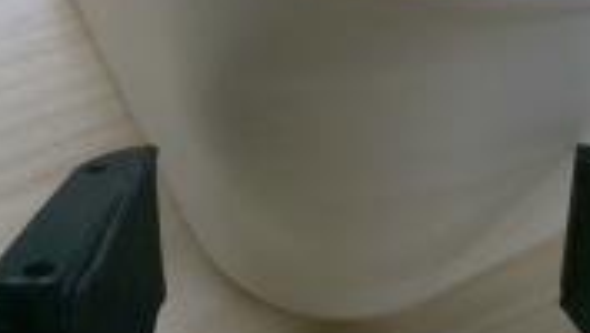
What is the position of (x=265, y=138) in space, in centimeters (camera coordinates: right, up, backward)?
(-0.3, 0.3, -8.4)

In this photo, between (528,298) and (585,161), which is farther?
(528,298)

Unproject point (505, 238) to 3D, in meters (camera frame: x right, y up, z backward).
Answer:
(0.038, -0.013, -0.132)

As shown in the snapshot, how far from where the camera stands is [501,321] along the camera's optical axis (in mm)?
148

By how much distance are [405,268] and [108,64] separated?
9.6 centimetres

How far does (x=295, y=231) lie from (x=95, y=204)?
0.028m

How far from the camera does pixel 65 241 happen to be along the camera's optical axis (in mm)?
76

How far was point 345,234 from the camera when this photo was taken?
0.096 m

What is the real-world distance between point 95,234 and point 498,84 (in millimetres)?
46

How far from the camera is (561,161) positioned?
0.103 m

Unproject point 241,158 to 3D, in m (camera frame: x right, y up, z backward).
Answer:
(-0.007, 0.001, -0.090)

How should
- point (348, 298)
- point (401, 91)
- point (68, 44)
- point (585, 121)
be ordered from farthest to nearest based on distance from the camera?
point (68, 44)
point (348, 298)
point (585, 121)
point (401, 91)

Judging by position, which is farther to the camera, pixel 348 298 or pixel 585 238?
pixel 348 298

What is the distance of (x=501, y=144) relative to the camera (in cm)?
8.8

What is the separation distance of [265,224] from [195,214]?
0.125ft

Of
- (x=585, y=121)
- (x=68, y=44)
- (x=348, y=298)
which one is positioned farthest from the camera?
(x=68, y=44)

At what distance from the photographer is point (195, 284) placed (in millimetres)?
147

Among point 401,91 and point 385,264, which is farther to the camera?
point 385,264

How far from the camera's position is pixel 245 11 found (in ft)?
0.230

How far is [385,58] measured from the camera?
70 millimetres

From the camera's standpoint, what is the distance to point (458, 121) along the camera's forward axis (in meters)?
0.080
